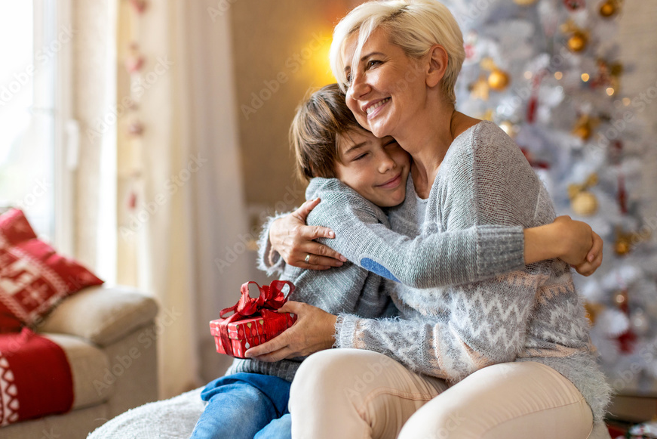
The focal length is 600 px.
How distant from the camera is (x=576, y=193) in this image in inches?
99.2

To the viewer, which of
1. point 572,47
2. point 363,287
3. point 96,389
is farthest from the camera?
point 572,47

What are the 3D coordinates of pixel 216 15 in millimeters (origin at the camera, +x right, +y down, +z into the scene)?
(-598, -1083, 3230)

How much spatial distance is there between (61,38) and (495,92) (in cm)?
213

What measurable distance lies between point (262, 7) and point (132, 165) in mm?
1413

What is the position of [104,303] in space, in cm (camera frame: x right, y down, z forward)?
(-80, 30, 216)

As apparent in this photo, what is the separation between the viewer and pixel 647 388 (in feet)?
8.37

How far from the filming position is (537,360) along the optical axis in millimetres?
1085

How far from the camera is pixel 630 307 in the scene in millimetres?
2543

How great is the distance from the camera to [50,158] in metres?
3.05

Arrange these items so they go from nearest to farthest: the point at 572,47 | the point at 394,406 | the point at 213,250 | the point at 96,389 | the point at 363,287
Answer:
the point at 394,406, the point at 363,287, the point at 96,389, the point at 572,47, the point at 213,250

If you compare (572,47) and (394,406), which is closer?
(394,406)

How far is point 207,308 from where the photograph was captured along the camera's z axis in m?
3.20

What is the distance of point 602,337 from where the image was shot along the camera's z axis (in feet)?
8.27

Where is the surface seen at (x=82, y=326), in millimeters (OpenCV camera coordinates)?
(-853, 372, 2093)

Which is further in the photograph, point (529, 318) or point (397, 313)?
point (397, 313)

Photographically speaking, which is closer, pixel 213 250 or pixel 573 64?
pixel 573 64

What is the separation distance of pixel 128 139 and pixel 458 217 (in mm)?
2271

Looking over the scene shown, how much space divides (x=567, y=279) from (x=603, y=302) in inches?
63.3

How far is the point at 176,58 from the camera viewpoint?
9.93 feet

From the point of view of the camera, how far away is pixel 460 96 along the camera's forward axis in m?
2.74

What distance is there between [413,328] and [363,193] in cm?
37

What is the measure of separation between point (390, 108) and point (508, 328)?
1.61ft
